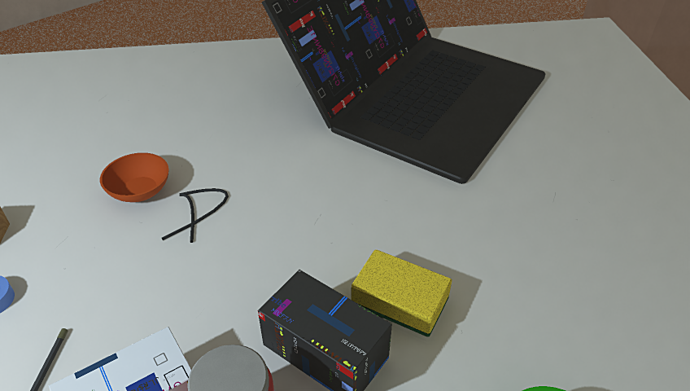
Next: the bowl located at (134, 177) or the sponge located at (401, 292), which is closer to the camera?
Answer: the sponge
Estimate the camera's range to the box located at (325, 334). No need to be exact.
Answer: 62 cm
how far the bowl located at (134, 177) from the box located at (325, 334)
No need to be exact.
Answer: 44 cm
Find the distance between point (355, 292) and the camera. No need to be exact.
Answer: 71 cm
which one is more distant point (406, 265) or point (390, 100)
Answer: point (390, 100)
